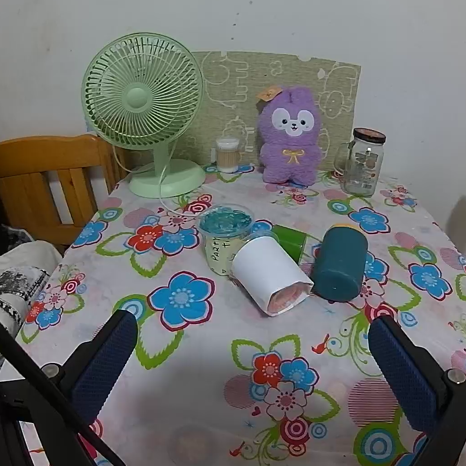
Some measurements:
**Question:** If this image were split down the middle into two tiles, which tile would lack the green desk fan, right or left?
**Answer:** right

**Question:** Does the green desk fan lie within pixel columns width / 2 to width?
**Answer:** no

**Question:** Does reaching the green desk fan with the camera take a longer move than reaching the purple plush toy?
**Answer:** no

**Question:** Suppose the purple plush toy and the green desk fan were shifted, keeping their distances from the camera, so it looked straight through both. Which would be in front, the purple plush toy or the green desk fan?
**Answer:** the green desk fan

